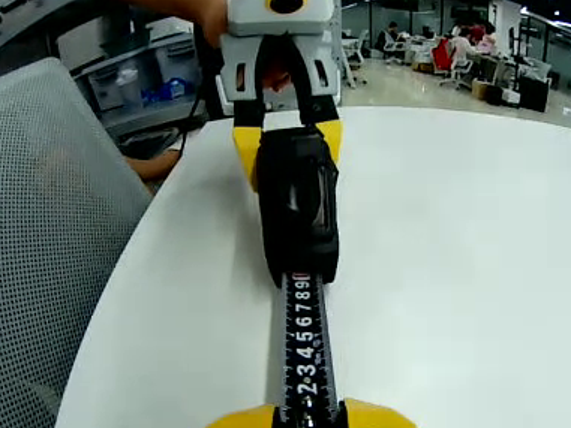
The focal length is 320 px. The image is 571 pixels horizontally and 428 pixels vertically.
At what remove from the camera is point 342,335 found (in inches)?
6.55

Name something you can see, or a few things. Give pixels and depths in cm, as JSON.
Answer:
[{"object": "blade", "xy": [304, 349], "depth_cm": 13.2}, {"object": "case", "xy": [298, 207], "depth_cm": 17.4}]

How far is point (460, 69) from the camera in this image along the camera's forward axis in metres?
3.967

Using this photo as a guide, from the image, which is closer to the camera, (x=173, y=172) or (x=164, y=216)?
(x=164, y=216)

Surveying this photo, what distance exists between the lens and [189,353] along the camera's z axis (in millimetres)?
165

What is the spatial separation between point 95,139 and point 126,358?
21.9 centimetres

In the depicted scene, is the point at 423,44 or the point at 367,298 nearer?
the point at 367,298

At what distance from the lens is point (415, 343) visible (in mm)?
155

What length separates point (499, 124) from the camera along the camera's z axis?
484 millimetres

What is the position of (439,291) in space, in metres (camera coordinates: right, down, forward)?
(0.100, 0.049, 0.184)

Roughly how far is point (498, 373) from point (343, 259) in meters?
0.129

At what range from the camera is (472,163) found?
339 mm

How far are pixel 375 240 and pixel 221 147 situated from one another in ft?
0.916

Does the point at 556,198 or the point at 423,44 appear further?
the point at 423,44

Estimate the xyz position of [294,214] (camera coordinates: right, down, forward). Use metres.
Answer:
(0.005, 0.000, 0.175)

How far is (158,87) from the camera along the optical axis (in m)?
1.169

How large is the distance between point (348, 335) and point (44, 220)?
0.239 meters

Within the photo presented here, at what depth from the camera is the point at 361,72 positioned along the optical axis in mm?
4698
